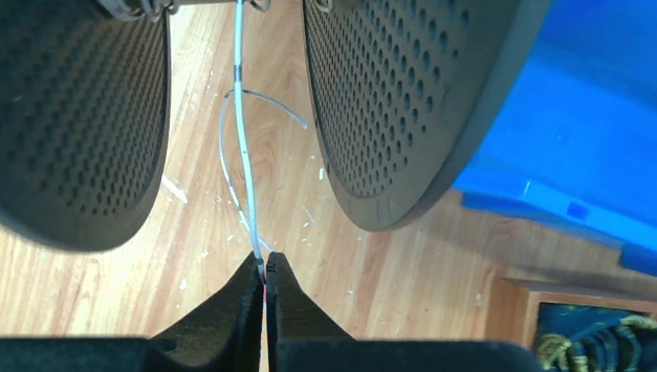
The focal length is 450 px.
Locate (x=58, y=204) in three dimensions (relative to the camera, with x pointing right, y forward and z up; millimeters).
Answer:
(-49, 76, -3)

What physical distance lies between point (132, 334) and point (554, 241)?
32.1 centimetres

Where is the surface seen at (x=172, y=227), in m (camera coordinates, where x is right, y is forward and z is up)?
(-0.110, 0.308, -0.030)

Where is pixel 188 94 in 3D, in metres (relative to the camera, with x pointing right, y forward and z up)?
(-0.099, 0.311, 0.064)

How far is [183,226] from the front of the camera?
1.015ft

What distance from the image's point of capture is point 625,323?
11.99 inches

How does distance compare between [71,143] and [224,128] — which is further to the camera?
[224,128]

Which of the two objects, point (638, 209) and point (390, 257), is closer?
point (390, 257)

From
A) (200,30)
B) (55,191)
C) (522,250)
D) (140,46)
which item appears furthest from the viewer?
(522,250)

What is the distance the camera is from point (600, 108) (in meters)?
0.363

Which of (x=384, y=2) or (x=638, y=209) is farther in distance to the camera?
(x=638, y=209)

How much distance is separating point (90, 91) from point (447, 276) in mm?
299

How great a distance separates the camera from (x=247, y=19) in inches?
12.56

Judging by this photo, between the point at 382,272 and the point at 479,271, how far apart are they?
2.93 inches

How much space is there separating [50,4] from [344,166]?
2.91 inches

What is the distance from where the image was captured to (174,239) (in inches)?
12.13

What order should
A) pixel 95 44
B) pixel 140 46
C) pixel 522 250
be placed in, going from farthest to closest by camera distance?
pixel 522 250 > pixel 140 46 > pixel 95 44

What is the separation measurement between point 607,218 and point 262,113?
215 mm

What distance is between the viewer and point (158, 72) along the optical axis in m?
0.149

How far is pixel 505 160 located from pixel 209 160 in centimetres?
21.8

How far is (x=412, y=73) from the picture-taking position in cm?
7.5

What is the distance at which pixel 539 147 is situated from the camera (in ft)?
1.161

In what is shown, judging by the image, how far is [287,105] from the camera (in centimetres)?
32.3
